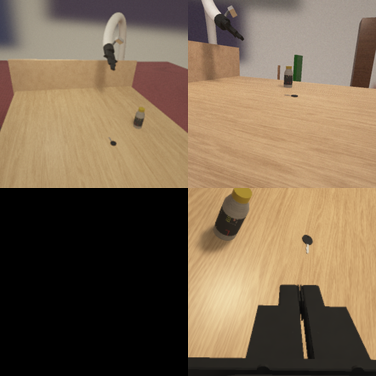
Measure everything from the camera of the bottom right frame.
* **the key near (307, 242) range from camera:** 538 mm.
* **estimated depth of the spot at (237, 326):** 384 mm.
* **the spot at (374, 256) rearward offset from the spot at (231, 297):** 237 mm.
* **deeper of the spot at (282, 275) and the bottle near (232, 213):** The spot at (282, 275).
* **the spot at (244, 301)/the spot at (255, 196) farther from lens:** The spot at (255, 196).
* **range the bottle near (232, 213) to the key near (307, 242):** 208 mm.
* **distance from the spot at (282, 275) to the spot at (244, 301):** 98 mm.
